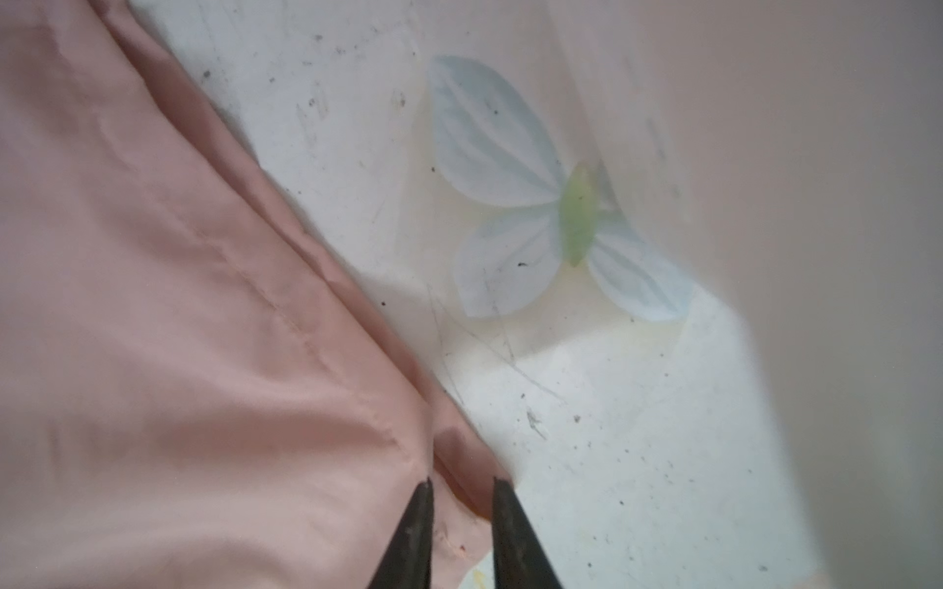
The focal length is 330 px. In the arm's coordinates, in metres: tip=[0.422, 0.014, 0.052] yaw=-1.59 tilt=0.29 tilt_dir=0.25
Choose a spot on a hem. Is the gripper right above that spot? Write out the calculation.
Hem: at (459, 448)
Where the gripper would land: (467, 426)
Offset right in the picture ≈ -0.002 m
Offset up in the picture ≈ -0.009 m
Picture right, in the arm's axes = (cos(yaw), sin(yaw)) = (cos(-1.59), sin(-1.59)) = (-0.019, -1.000)
Picture up, in the arm's axes = (-sin(yaw), cos(yaw)) = (1.000, -0.019)
Move = offset right × picture right + offset up × picture up = -0.002 × (-0.019, -1.000) + (-0.009) × (1.000, -0.019) = (-0.009, 0.002) m
New position = tip + move = (0.422, 0.014) + (-0.009, 0.002) = (0.413, 0.016) m
Length of the move = √((-0.009)² + 0.002²) = 0.009 m
Lined up (within 0.02 m)? 0.009 < 0.02, so yes
